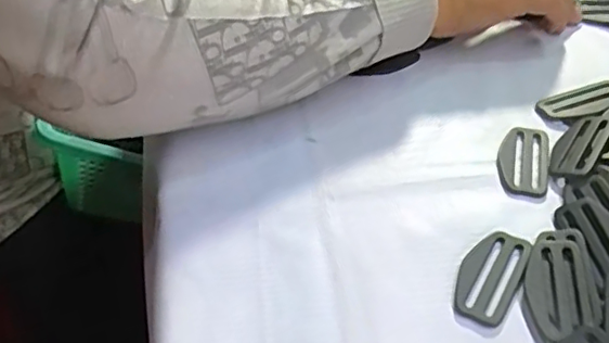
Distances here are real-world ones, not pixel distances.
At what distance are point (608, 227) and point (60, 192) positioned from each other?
46.2cm

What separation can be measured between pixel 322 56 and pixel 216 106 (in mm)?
72

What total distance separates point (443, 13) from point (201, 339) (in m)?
0.28

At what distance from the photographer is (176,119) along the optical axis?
1.228ft

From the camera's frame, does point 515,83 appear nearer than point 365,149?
No

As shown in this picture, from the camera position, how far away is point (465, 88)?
45.5 cm

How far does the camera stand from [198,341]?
302 mm

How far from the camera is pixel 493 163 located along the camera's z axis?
0.39 meters

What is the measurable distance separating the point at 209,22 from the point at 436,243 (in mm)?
173

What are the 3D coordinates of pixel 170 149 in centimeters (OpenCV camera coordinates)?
(-8.7, -1.4, 41.4)

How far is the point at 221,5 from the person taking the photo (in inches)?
14.16

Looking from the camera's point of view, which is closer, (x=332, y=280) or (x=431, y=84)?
(x=332, y=280)

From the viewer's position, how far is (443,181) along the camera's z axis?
1.256 feet

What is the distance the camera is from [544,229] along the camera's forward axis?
34.7cm

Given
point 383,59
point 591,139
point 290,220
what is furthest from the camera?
point 383,59

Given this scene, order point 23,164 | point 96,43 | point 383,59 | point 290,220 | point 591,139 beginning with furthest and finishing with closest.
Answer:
point 23,164 → point 383,59 → point 591,139 → point 290,220 → point 96,43

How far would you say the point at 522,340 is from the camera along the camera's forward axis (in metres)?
0.30

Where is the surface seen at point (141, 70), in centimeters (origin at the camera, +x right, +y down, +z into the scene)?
(-8.7, -5.4, 34.2)

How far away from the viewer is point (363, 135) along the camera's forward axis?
1.370ft

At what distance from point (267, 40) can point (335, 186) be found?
0.09 m

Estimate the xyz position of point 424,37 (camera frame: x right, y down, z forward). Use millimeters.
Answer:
(84, -94, 448)

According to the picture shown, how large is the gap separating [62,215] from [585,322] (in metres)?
0.45

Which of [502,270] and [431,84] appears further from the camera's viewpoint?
[431,84]
